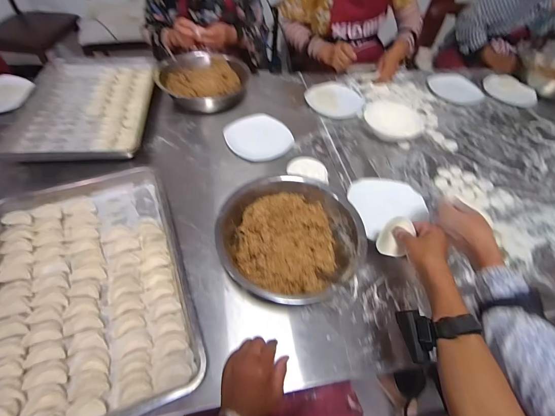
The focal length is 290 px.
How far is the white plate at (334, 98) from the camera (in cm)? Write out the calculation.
Endpoints: (304, 92), (361, 111)
Actual span ≈ 20.8 cm
Span in pixels = √((361 − 304)² + (111 − 92)²) = 60 px
Distance = focal length × actual span ÷ span in pixels = 290 × 20.8 ÷ 60 = 100.5 cm
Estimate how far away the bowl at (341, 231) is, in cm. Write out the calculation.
Endpoints: (214, 241), (367, 241)
Actual span ≈ 31.6 cm
Span in pixels = 367 − 214 = 153 px
Distance = focal length × actual span ÷ span in pixels = 290 × 31.6 ÷ 153 = 59.9 cm
